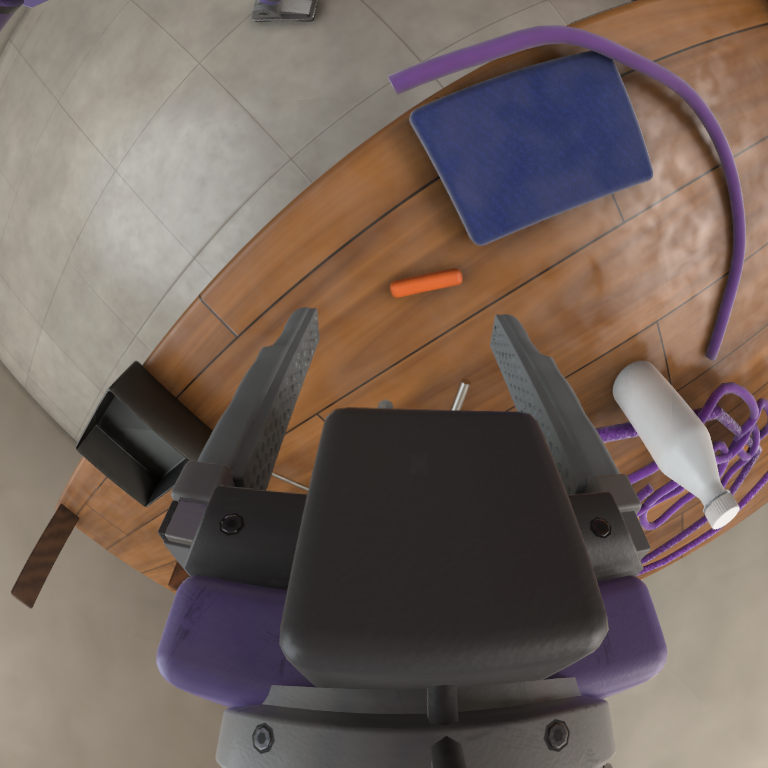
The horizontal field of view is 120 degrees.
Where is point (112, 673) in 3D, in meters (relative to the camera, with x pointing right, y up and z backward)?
(-1.359, -1.449, -1.059)

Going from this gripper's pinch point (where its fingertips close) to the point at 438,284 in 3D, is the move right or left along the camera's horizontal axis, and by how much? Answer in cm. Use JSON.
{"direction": "right", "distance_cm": 3.5}

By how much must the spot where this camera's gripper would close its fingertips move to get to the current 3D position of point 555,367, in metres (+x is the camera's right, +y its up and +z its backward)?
(0.052, -0.021, 0.043)

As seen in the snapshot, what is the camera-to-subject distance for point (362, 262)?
0.302 metres

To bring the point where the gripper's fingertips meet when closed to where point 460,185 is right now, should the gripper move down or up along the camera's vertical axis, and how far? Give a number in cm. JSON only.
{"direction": "up", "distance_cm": 11.9}

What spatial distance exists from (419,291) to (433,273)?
1.9cm

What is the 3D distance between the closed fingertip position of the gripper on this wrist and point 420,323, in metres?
0.171

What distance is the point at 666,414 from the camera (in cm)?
27.2

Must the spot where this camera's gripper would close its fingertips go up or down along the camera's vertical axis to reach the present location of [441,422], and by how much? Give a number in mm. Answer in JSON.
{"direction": "down", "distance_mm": 32}

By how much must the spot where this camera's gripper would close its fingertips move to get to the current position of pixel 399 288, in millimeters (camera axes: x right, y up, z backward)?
(3, 53, -134)

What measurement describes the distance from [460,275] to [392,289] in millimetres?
58

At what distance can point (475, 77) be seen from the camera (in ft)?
0.681

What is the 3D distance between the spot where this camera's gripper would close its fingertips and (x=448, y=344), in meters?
0.186

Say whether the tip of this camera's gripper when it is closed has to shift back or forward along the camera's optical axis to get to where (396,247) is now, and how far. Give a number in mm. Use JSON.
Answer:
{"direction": "forward", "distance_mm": 128}

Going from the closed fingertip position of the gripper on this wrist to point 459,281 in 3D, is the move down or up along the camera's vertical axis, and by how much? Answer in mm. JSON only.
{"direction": "up", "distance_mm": 59}

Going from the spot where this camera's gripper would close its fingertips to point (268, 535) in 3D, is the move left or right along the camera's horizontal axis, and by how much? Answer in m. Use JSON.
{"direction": "left", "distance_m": 0.030}

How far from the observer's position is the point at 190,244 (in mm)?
1006

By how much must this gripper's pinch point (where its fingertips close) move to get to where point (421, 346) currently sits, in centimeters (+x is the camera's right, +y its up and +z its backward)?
(2.6, 0.9, -18.1)

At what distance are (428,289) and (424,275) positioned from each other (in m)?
0.012

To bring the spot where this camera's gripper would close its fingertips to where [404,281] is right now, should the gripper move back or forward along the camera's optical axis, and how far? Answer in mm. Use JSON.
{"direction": "forward", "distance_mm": 134}
